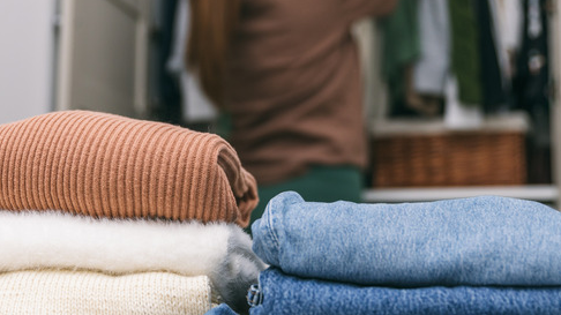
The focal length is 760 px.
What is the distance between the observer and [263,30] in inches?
69.3

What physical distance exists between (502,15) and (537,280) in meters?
1.57

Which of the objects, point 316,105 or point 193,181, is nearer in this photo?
point 193,181

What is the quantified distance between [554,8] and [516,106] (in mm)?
270

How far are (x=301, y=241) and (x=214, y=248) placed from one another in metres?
0.11

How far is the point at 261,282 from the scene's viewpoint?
0.55 meters

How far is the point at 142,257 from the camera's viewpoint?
62 cm

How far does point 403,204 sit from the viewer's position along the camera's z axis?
57cm

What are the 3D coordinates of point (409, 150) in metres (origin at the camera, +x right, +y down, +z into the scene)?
(0.35, -0.02, 2.05)

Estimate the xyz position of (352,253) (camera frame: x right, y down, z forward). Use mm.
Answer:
(49, 65, 519)

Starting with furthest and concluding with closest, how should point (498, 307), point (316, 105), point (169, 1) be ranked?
point (169, 1), point (316, 105), point (498, 307)

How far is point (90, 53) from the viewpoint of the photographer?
1.80 m

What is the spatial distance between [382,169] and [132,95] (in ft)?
2.33

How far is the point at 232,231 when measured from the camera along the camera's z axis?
64 cm

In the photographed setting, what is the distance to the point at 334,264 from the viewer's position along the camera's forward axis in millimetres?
523

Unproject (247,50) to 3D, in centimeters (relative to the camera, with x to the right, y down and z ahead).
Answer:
(-8, -25, 179)

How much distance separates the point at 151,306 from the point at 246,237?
4.9 inches

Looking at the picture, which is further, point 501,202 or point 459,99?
point 459,99

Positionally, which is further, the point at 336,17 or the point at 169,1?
the point at 169,1

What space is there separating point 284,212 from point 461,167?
1522 millimetres

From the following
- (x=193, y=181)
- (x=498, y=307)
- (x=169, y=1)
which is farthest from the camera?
(x=169, y=1)

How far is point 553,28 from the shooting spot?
1963mm

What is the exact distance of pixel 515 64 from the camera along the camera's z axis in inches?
77.7
